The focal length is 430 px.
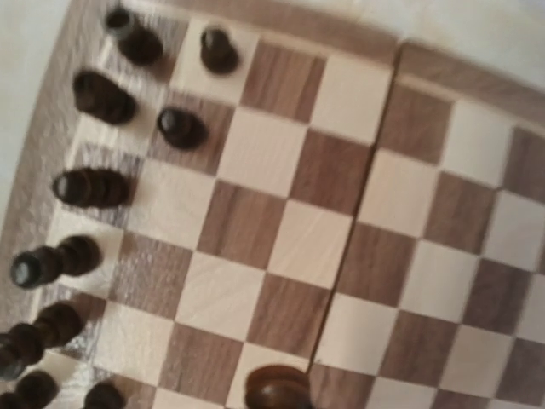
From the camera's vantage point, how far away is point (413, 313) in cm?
17.5

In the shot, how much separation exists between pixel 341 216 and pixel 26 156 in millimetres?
136

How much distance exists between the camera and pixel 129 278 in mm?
173

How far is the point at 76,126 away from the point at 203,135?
0.180ft

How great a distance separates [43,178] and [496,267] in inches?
7.84

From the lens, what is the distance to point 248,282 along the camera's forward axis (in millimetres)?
173

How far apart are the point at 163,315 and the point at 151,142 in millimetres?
71

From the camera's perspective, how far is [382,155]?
0.572 ft

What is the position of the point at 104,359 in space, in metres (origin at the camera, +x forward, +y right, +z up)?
(0.173, -0.070, -0.066)

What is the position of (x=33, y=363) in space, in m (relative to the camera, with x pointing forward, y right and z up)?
(0.137, -0.083, -0.056)

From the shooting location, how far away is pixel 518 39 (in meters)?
0.202

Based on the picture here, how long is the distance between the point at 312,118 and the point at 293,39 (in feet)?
0.112

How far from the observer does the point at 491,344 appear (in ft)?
0.580

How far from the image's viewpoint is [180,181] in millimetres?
173

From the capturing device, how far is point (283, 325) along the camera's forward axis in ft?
0.570

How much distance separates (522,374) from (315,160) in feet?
0.456

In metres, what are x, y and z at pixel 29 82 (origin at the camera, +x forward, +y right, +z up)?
(0.196, -0.119, 0.061)

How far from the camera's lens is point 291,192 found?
173 mm
